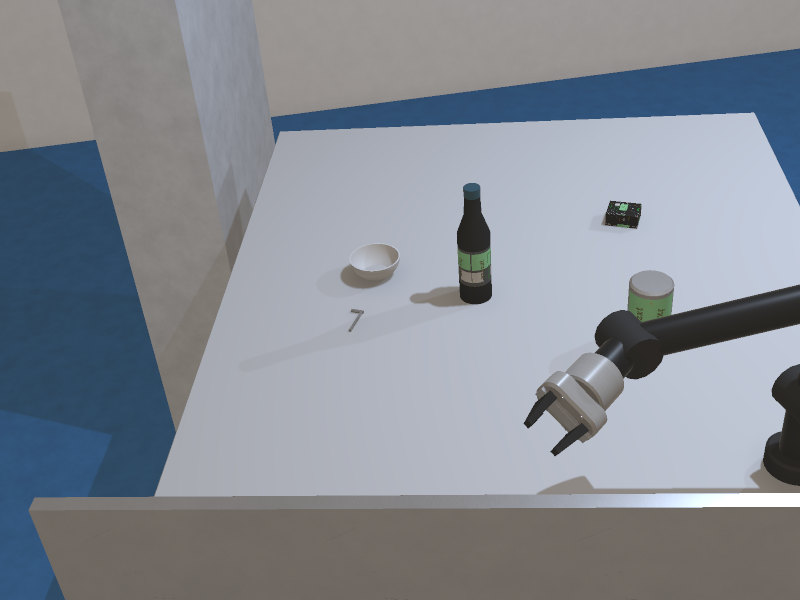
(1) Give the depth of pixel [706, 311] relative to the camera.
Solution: Roughly 1.38 m.
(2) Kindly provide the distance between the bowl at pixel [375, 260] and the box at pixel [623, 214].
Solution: Roughly 0.51 m.
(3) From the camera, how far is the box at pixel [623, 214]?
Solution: Roughly 2.07 m.
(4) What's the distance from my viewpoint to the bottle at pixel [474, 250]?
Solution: Roughly 1.84 m.
